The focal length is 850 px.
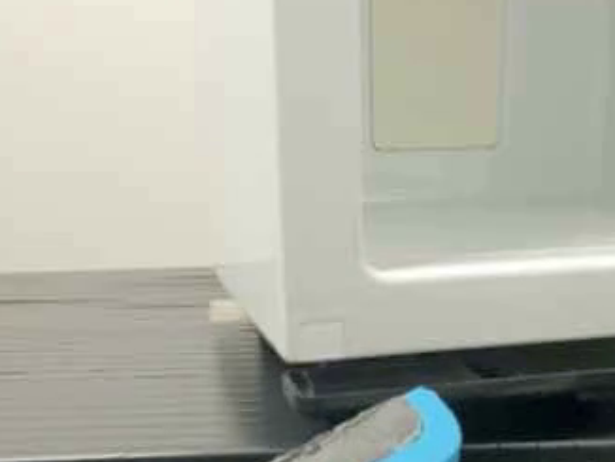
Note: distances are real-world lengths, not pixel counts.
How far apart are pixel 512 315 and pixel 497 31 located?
0.29 metres

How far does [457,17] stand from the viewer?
0.59m

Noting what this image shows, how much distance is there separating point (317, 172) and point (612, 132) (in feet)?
1.11

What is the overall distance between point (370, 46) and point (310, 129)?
0.895 ft

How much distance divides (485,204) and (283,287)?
0.30m

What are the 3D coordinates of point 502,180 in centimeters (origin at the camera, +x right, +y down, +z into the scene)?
(14.0, -3.6, 61.5)

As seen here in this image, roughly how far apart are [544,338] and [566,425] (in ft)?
0.13

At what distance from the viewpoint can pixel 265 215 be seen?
37.8 cm

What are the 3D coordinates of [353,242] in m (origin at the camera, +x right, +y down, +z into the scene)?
(0.019, 0.005, 0.350)

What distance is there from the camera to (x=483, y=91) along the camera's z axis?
23.75 inches

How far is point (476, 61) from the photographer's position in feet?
1.97

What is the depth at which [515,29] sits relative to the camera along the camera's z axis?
1.963 feet

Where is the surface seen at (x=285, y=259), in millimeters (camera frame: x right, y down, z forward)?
(-9, 12, 346)

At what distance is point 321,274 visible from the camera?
0.35 m

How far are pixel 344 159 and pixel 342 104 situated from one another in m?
0.02

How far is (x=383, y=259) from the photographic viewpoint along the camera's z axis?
1.223 feet

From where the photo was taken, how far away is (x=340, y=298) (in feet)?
1.16

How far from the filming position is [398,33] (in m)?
0.59

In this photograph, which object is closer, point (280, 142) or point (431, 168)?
point (280, 142)
